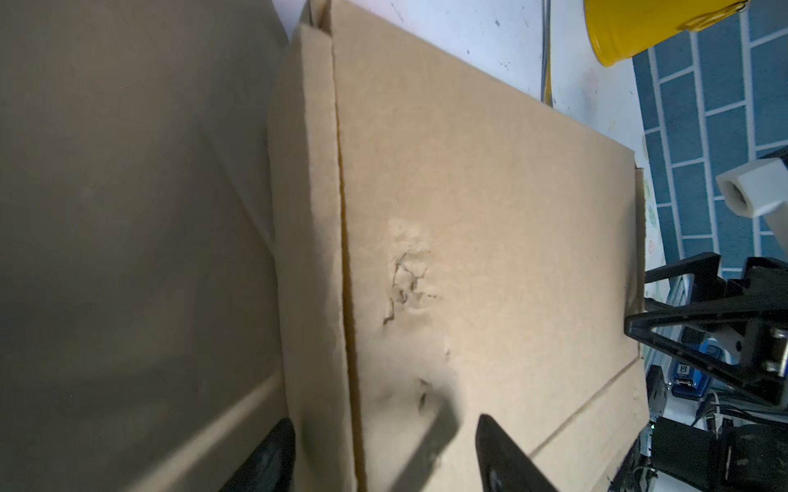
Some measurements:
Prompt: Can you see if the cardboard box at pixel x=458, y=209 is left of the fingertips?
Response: No.

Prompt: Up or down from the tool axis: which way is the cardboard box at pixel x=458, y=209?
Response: Up.

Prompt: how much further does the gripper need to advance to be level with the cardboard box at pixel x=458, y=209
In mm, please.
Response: 39 mm.

